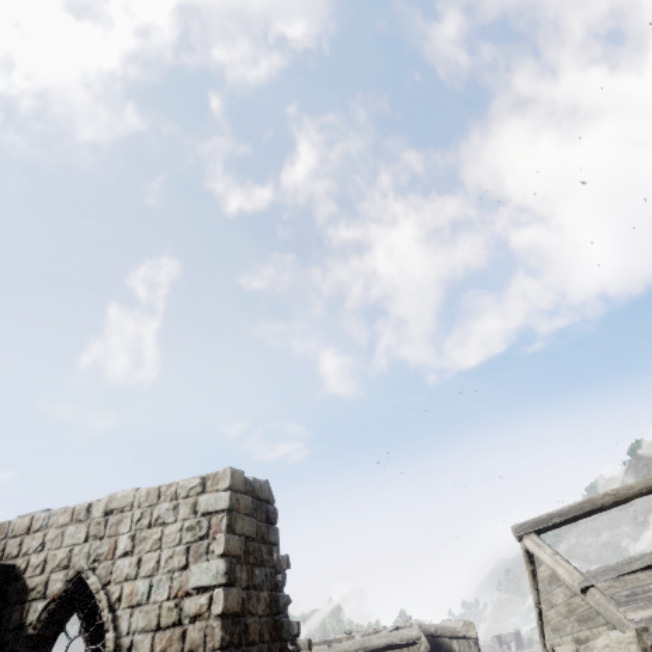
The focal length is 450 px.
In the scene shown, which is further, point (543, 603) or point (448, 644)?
point (448, 644)

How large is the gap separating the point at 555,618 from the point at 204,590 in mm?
9487

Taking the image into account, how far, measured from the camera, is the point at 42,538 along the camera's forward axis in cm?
1023

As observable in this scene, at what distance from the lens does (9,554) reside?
1034 centimetres

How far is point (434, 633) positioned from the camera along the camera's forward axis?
61.3 feet

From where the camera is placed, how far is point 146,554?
362 inches

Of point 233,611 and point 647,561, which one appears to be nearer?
point 233,611

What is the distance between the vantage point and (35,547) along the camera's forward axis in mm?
10188

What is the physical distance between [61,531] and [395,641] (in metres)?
12.6

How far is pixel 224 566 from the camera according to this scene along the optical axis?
27.8 ft

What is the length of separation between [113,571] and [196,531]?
1722 mm

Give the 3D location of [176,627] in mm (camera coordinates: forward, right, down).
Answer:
(8328, -2433, 5109)

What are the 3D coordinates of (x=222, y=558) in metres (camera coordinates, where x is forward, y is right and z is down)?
(8.61, -1.75, 4.16)

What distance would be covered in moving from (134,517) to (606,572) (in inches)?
385

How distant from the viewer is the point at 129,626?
8.65 m

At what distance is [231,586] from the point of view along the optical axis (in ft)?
28.0

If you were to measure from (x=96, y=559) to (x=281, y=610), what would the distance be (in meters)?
3.77

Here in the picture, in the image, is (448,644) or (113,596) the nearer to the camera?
(113,596)

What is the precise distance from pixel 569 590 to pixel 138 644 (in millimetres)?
8938

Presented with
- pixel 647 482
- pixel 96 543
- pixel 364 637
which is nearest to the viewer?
pixel 96 543

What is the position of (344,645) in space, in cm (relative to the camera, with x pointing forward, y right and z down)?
(1700, 87, 1152)

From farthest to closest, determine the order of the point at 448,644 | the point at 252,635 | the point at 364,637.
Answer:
the point at 448,644, the point at 364,637, the point at 252,635

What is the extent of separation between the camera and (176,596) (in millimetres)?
8590
